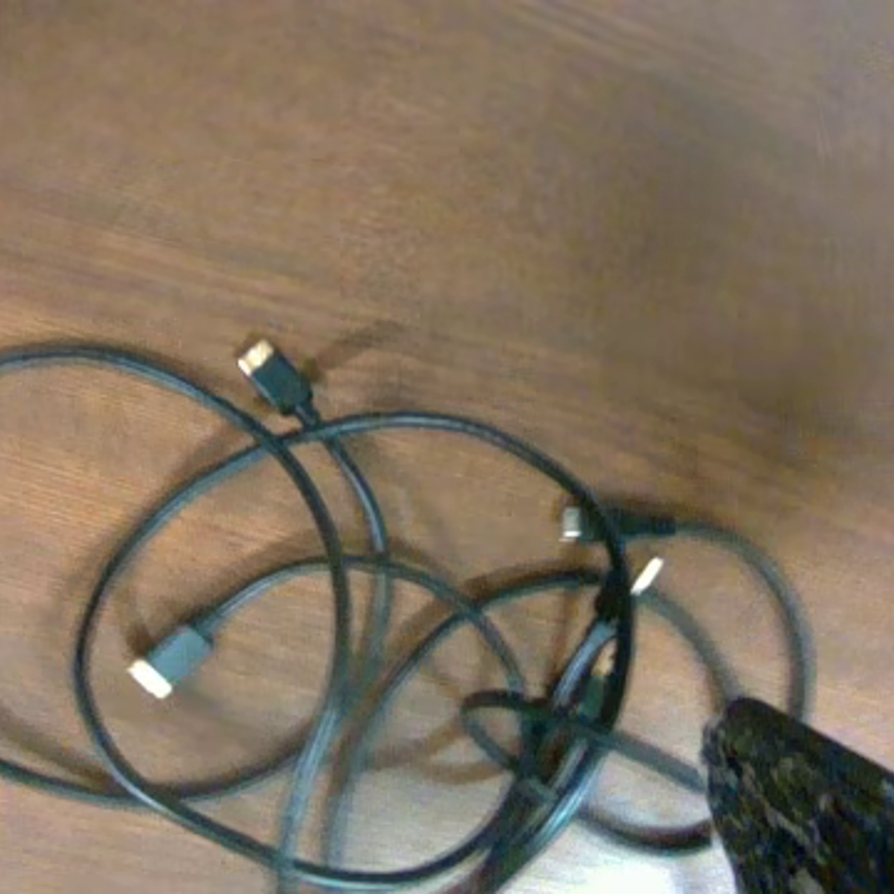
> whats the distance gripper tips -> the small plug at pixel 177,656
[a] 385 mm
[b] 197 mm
[b] 197 mm
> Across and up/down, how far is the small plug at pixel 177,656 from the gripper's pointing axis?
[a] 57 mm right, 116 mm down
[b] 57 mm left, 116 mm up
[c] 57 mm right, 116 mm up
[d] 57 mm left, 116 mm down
[d] 57 mm left, 116 mm down
